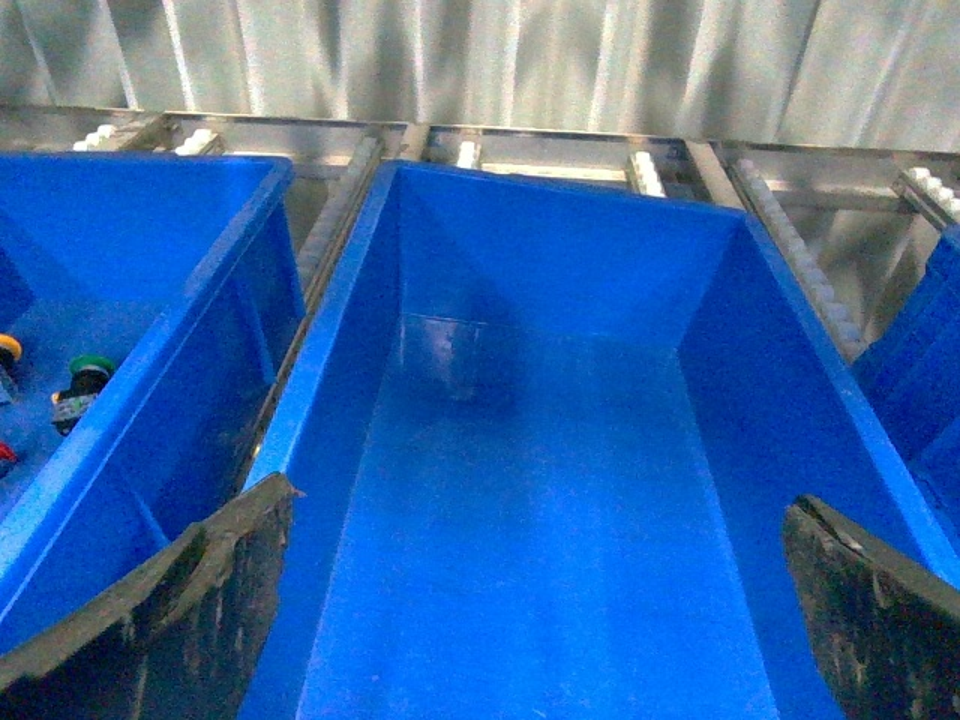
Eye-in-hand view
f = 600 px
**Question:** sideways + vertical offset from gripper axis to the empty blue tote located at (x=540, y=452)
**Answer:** The in-plane displacement from the gripper axis to the empty blue tote located at (x=540, y=452) amounts to 4.8 centimeters right and 26.6 centimeters down.

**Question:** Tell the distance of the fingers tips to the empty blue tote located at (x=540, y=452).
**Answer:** The empty blue tote located at (x=540, y=452) lies roughly 44.3 centimeters from the fingertips.

